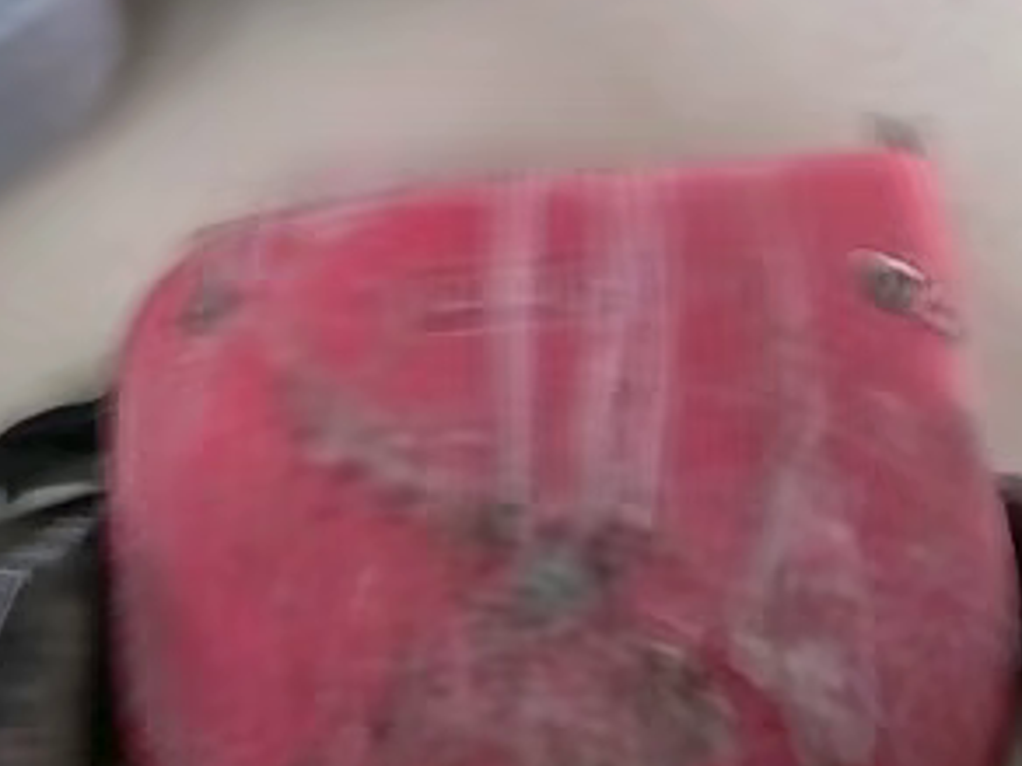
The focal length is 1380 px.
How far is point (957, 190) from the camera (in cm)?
10.8
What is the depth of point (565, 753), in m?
0.079
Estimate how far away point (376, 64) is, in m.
0.112
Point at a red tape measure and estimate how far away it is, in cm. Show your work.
Pixel: (565, 585)
Edge pixels: (115, 651), (1012, 578)
Span in pixels = √((1012 − 115)² + (651 − 578)²) = 900 px
Real span ≈ 5.6 cm
Depth = focal length × real span ÷ span in pixels = 1380 × 5.6 ÷ 900 = 8.6 cm
